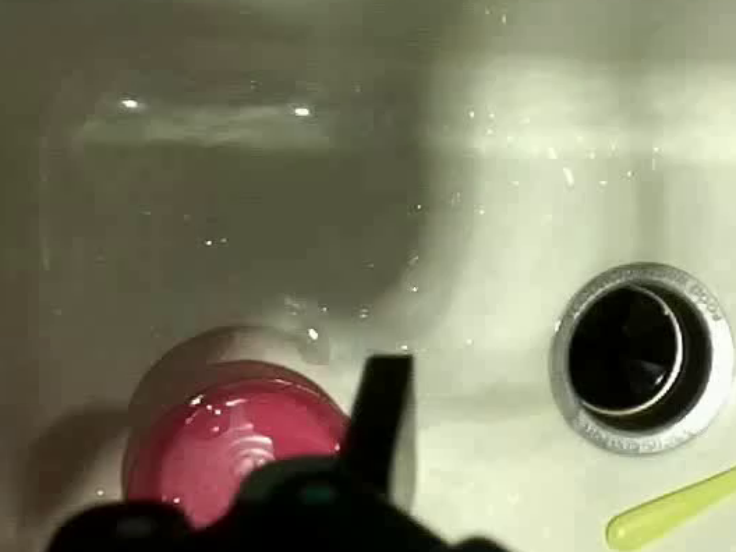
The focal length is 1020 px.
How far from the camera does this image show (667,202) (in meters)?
0.56

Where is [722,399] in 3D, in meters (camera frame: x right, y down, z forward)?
(0.207, 0.072, 0.577)

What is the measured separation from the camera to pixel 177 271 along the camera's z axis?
53.6 cm

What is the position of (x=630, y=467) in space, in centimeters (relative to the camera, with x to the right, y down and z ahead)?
(15.3, 11.1, 57.9)

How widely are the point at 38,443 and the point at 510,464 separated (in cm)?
24.5

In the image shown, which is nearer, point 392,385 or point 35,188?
point 392,385

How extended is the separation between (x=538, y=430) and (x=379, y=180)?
6.57 inches

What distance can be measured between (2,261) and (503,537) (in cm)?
29.9

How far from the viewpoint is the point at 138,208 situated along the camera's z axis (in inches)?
20.89

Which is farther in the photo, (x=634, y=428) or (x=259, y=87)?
(x=634, y=428)

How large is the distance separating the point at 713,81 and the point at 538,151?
0.10 metres

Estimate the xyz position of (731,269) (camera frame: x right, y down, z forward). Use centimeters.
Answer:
(20.9, -0.4, 56.9)

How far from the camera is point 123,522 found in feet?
0.36

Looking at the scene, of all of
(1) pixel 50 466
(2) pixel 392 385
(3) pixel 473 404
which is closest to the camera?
(2) pixel 392 385

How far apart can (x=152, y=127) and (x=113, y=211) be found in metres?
0.05

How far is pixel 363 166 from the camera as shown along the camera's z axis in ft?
1.78

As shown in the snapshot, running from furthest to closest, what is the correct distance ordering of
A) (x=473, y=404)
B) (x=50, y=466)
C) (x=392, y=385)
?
(x=473, y=404)
(x=50, y=466)
(x=392, y=385)

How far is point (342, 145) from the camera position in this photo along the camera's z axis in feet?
1.76

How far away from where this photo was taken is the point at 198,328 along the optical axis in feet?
1.77

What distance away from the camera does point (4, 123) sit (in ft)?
1.53

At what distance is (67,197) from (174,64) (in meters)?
0.09

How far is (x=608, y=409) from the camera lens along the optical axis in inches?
22.73

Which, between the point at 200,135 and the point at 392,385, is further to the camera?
the point at 200,135
